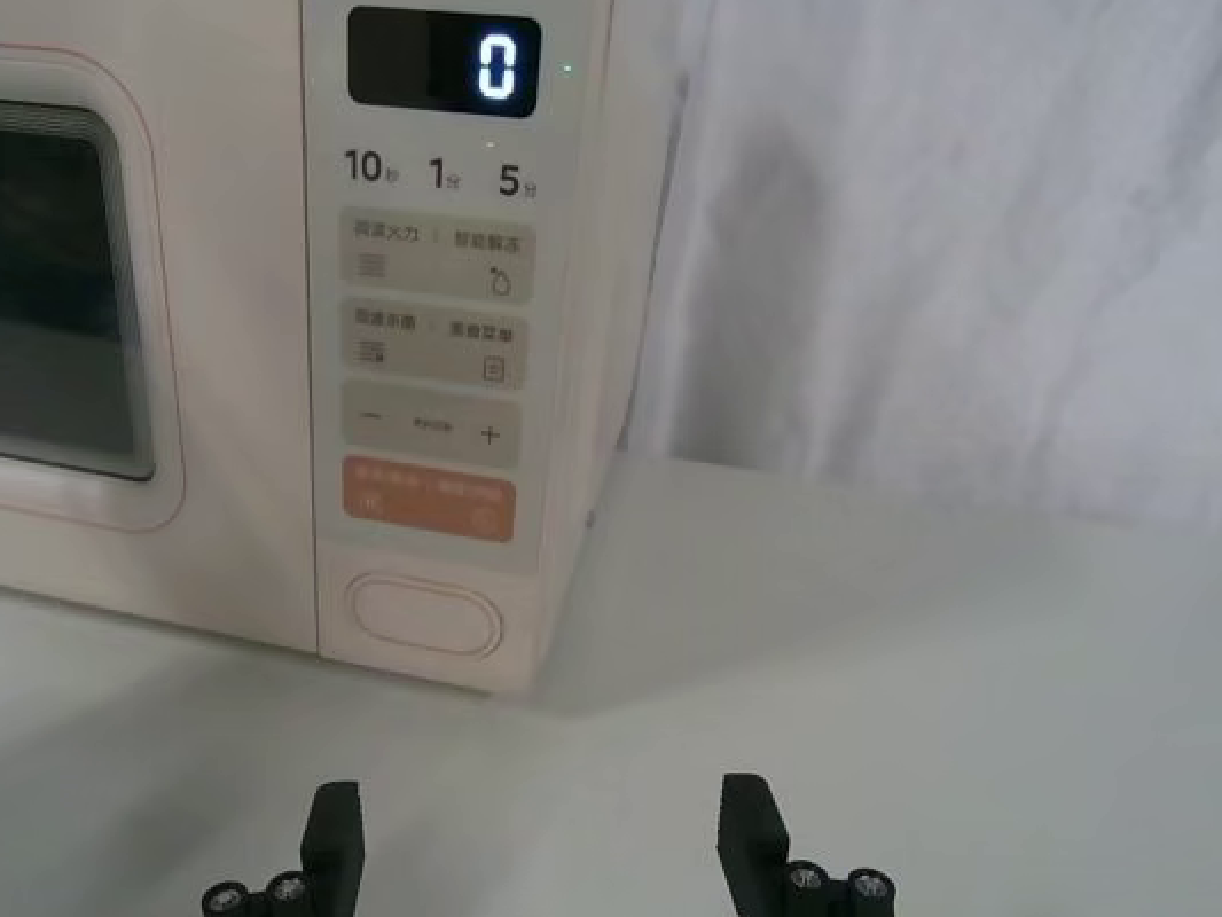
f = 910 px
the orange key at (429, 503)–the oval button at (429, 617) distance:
4.6cm
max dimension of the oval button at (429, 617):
5.5cm
